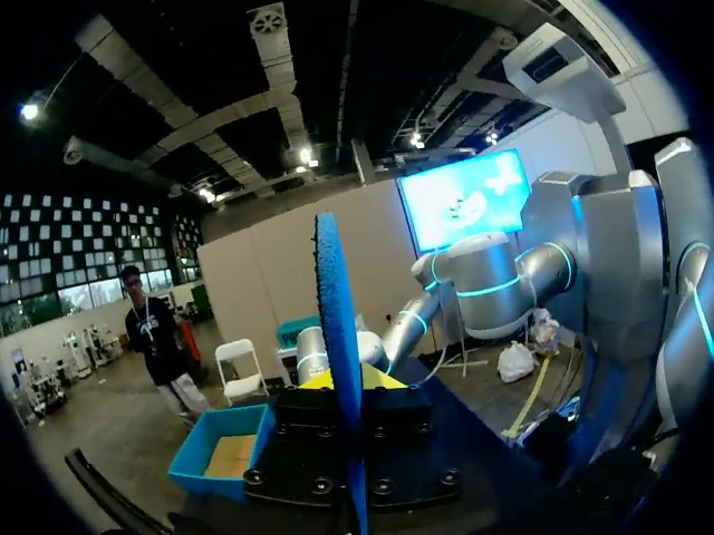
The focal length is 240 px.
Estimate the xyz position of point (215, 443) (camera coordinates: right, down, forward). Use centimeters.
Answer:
(-55.4, 67.8, 63.1)

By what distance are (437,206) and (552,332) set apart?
1606mm

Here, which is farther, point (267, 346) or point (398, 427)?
point (267, 346)

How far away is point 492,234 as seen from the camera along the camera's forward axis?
1.110ft

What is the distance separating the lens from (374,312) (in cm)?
226.6

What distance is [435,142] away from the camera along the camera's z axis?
6.087 meters

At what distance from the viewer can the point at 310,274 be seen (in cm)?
232.1

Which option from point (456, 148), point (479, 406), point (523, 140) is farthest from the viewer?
point (456, 148)

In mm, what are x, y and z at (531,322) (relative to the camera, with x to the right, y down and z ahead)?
(1842, 519, 1920)

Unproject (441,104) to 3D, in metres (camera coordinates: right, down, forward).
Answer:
(2.123, -4.169, 4.435)

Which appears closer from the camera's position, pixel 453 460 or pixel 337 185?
pixel 453 460

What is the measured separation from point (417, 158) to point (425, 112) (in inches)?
68.36

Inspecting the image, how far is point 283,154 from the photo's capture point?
5.806 metres

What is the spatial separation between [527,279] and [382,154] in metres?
7.028

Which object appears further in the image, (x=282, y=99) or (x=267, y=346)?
(x=282, y=99)

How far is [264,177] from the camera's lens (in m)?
6.242

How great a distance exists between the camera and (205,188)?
5.851 meters

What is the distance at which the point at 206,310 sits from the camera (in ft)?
16.520

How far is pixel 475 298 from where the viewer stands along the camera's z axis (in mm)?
350

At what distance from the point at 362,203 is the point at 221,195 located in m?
6.396

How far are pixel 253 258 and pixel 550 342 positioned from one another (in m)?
3.075

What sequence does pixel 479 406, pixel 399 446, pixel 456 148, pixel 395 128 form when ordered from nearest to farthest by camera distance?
pixel 399 446, pixel 479 406, pixel 395 128, pixel 456 148

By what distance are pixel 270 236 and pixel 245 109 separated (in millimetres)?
3278
